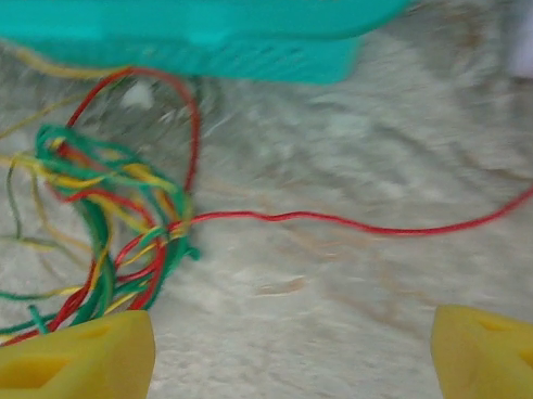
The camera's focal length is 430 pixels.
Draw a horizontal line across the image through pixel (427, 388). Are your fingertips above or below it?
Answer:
In the image, the fingertips are above pixel (427, 388).
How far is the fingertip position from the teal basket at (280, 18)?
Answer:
Straight-line range from the fingertips to the teal basket: 3.6 inches.
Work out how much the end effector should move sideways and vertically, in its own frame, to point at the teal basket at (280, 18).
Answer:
The alignment correction needed for the teal basket at (280, 18) in the gripper's frame is 0.1 inches left and 2.3 inches up.
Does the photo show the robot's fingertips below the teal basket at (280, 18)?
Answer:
Yes.
